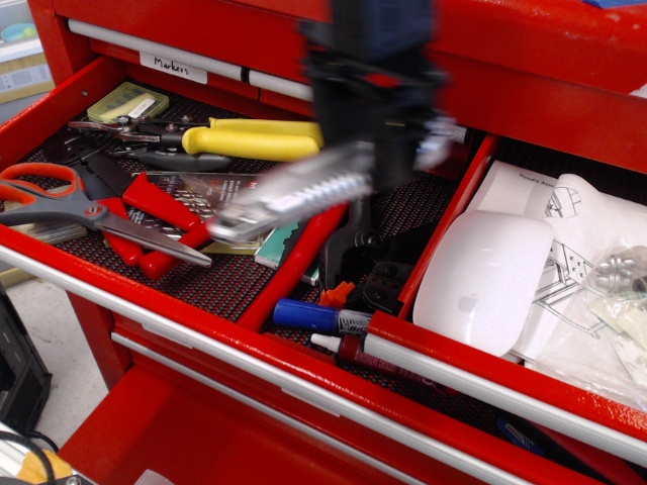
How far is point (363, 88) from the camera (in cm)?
28.5
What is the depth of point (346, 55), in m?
0.271
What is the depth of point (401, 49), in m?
0.271
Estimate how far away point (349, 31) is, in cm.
26.4
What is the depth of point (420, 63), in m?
0.259
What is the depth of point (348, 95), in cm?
29.6
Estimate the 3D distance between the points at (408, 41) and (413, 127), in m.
0.040
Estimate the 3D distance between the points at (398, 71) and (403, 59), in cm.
1.2
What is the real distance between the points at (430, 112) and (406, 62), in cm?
2.4
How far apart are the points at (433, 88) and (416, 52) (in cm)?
3.2
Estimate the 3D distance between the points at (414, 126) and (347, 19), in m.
0.054
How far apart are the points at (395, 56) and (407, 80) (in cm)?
2.1
